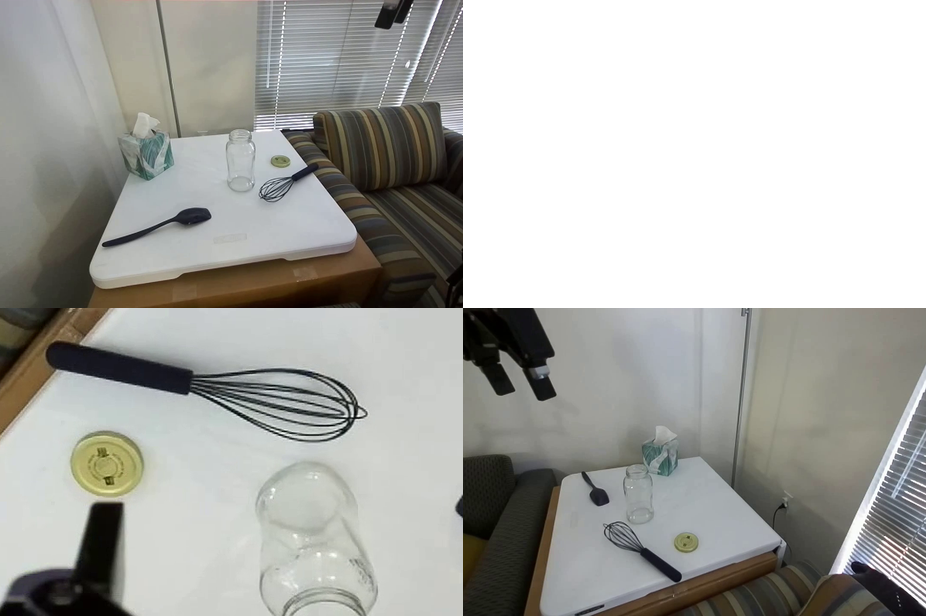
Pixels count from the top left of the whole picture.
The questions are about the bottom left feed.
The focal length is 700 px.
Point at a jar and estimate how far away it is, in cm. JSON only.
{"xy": [322, 573], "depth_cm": 50.6}
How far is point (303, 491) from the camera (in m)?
0.638
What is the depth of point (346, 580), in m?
0.506
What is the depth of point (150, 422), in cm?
62.5
